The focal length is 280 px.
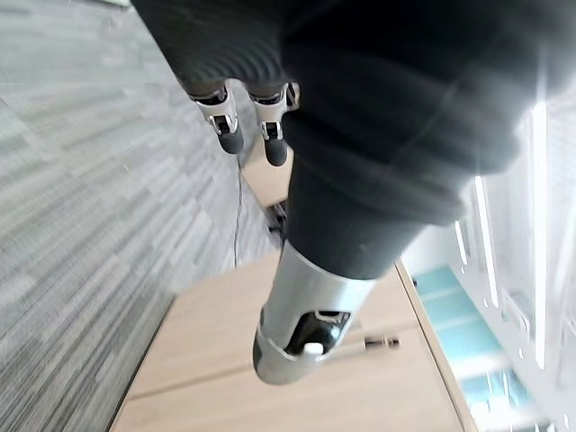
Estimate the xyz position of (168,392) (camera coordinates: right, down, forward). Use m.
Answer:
(-0.290, 0.370, 0.652)

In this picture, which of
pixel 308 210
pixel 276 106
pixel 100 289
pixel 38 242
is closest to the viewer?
pixel 308 210

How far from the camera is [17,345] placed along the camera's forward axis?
61.4 cm

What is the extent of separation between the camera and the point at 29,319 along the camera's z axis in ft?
2.13

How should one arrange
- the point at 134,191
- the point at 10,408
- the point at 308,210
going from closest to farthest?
the point at 308,210 < the point at 10,408 < the point at 134,191

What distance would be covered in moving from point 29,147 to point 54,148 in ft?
0.24

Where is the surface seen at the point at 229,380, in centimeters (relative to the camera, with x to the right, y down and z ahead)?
(-13.9, 31.9, 60.8)

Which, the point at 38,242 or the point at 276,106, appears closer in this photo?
the point at 276,106

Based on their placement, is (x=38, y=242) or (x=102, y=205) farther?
(x=102, y=205)

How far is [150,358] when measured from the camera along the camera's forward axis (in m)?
0.77

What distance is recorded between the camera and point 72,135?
927 millimetres

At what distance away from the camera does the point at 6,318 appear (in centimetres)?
61.1

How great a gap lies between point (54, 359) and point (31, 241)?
0.972ft

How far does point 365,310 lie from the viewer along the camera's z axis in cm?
58.5

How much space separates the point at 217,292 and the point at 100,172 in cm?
59.1

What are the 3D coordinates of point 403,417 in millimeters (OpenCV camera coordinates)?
(159, 272, 417)

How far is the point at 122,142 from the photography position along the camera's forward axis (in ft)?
3.71

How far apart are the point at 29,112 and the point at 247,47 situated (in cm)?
110.8

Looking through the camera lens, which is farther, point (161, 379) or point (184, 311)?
point (184, 311)

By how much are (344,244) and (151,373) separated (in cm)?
83.9

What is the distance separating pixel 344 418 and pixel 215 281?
23.48 inches

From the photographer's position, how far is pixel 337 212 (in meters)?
0.06

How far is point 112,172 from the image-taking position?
1.03 meters
